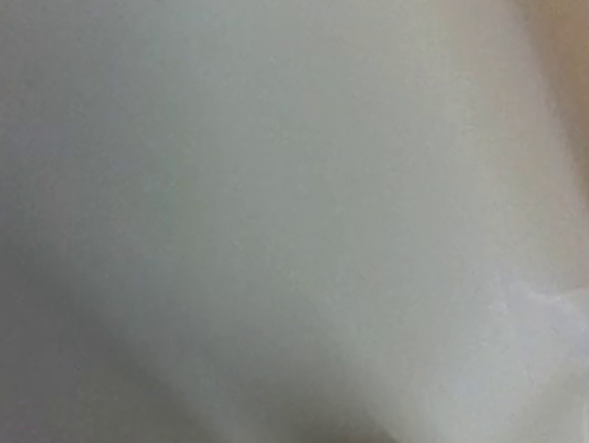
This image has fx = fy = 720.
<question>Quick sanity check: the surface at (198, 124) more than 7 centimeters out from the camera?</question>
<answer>yes</answer>
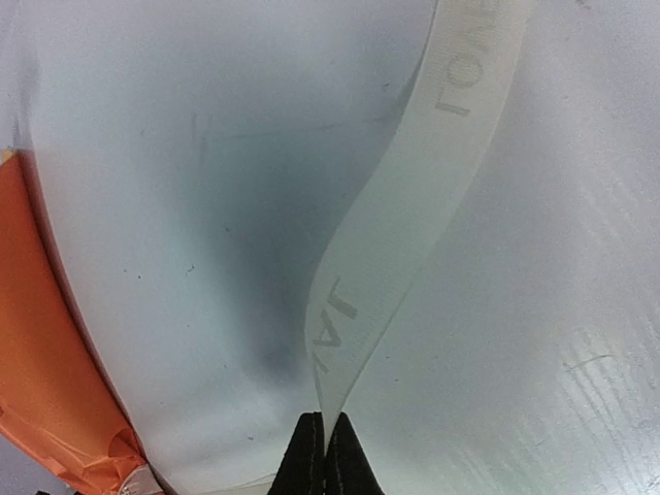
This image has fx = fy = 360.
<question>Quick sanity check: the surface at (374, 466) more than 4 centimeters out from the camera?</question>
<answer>yes</answer>
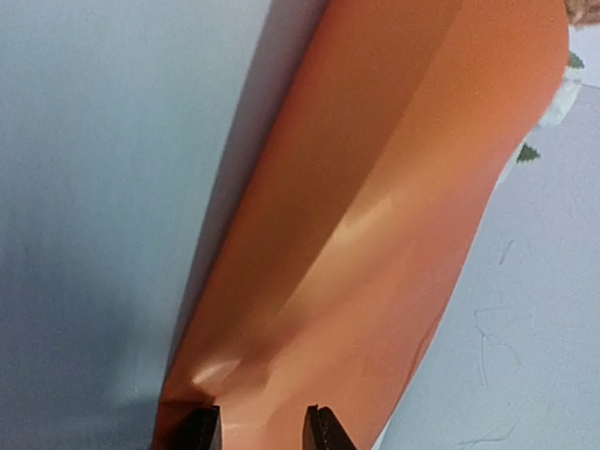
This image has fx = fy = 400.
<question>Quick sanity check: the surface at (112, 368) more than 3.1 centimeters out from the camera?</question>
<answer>yes</answer>
